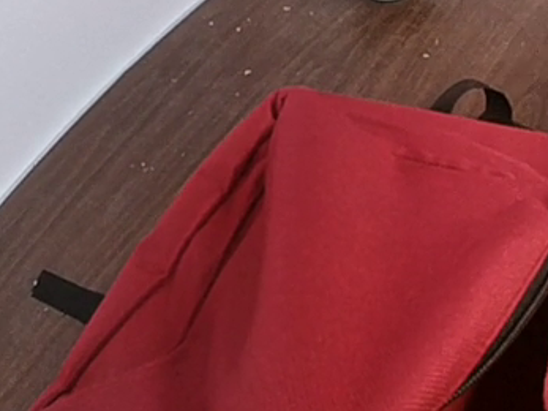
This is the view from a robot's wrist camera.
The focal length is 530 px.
what depth is the spot at (280, 81) at
Give it in cm. Roughly is fine.
49 cm.

In terms of distance from the camera, does the spot at (218, 78) exceed the spot at (337, 124)? Answer yes or no.
Yes.

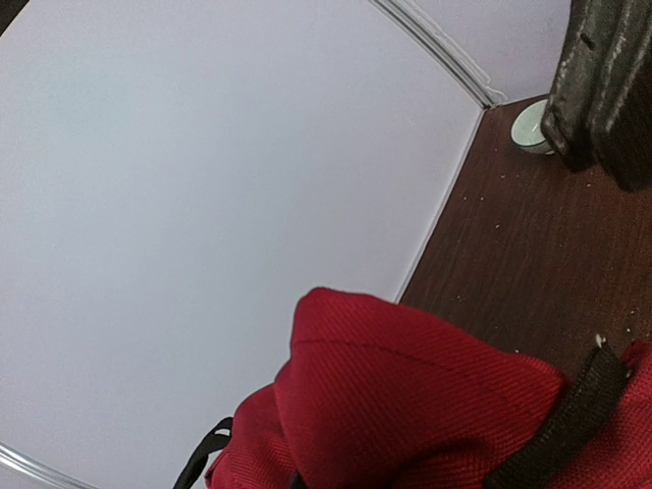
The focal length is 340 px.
what depth is the spot at (481, 378) at
Give it in cm. Roughly is fine.
6 cm.

In terms of distance from the camera, does the spot at (333, 336) exceed the spot at (223, 60)? Answer yes or no.
No.

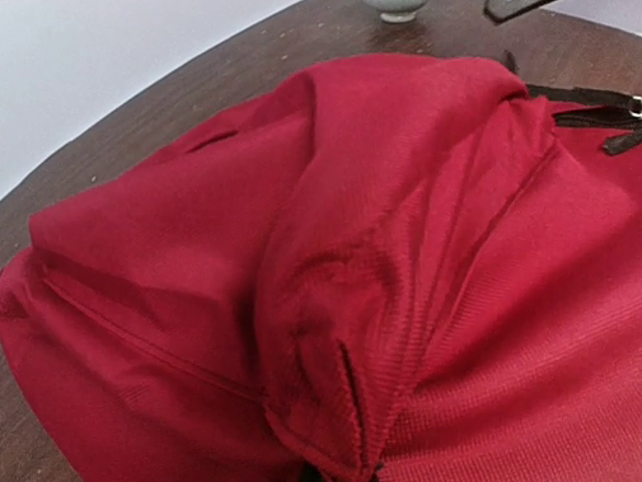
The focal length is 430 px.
what depth is the spot at (223, 73) at
Give it in cm. Roughly is fine.
52 cm.

In terms of distance from the camera, does the spot at (343, 14) exceed the spot at (46, 196)? Answer yes or no.
Yes.

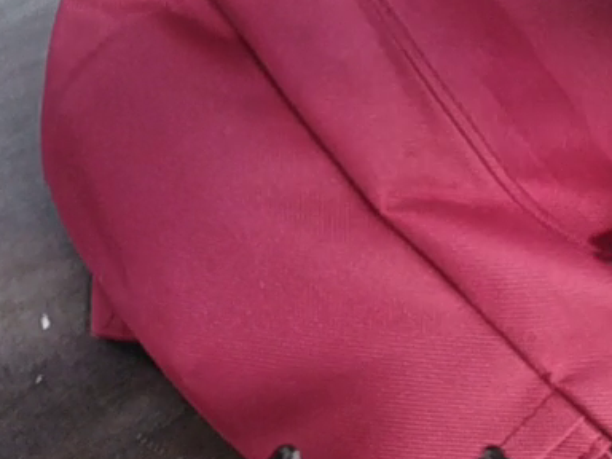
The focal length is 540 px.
what depth is the spot at (416, 330) at
Give it in cm. Roughly is fine.
12 cm.

